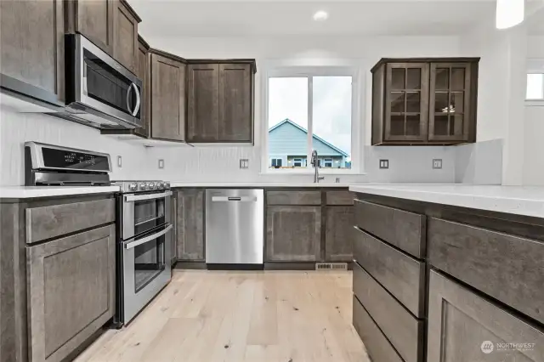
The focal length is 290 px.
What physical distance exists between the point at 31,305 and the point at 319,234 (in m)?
2.36

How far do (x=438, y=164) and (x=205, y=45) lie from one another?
3202 mm

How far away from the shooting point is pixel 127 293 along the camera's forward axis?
1.93 meters

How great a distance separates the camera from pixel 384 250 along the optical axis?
4.32ft

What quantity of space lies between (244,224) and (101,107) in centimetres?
167

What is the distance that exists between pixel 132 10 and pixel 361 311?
281 centimetres

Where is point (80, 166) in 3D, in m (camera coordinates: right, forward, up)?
(-1.39, 2.14, 0.10)

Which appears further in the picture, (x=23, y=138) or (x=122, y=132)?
(x=122, y=132)

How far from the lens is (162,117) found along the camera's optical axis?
3.09 m

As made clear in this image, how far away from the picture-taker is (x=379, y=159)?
364cm

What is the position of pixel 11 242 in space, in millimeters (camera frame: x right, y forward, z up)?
(-1055, 1193, -250)

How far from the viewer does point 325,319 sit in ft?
6.69

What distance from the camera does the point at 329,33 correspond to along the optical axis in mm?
3533

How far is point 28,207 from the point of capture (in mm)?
1237

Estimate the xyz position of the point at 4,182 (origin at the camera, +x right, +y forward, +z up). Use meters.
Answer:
(-1.54, 1.69, -0.01)

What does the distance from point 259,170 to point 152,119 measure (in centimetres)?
133

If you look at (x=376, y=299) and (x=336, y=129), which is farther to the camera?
(x=336, y=129)

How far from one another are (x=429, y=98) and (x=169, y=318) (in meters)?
3.28

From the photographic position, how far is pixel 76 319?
1.51 metres

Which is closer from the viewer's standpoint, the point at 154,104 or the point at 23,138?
the point at 23,138

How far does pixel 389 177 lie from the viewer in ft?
12.0

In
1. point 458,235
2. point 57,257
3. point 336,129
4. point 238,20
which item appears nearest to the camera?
point 458,235

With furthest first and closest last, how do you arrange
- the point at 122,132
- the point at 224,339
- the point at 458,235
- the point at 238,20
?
the point at 238,20 → the point at 122,132 → the point at 224,339 → the point at 458,235
